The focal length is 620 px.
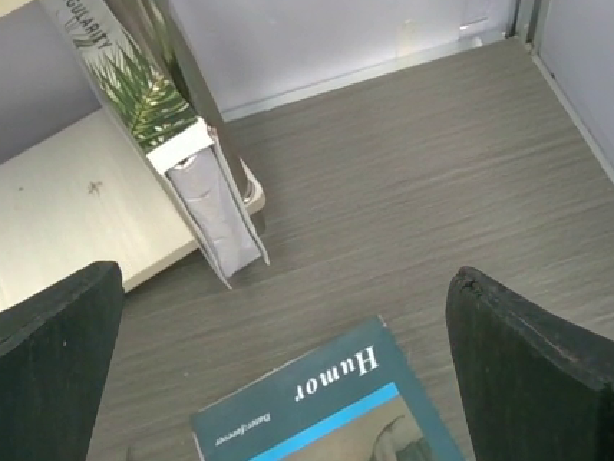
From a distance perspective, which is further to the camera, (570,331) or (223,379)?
(223,379)

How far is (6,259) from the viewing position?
55.6cm

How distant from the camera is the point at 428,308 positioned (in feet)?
1.796

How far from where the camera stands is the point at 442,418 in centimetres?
50.1

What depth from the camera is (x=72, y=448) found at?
0.392ft

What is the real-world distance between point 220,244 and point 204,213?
0.047 metres

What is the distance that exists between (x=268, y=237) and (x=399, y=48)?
0.892 ft

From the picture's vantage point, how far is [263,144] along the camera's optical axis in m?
0.658

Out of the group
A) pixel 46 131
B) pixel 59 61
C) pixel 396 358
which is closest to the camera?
pixel 396 358

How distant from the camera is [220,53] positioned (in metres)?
0.638

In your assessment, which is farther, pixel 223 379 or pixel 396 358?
pixel 223 379

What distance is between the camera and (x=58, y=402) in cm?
11.1

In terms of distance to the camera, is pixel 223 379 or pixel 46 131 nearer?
pixel 223 379

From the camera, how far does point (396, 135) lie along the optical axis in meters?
0.639

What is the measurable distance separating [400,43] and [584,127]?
0.704 feet

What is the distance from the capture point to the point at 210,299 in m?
0.581

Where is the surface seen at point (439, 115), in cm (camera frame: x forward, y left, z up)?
(64.3, -13.8, 12.0)

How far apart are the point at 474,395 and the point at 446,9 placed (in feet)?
2.020

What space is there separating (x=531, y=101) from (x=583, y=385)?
0.606 metres

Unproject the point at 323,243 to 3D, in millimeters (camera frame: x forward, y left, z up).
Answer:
(592, -15, -12)

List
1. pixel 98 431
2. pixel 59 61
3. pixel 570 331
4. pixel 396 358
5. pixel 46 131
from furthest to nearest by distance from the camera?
pixel 46 131
pixel 59 61
pixel 98 431
pixel 396 358
pixel 570 331

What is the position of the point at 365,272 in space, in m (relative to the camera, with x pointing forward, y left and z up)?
(0.572, -0.053, -0.038)

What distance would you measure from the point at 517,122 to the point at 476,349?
0.546 meters
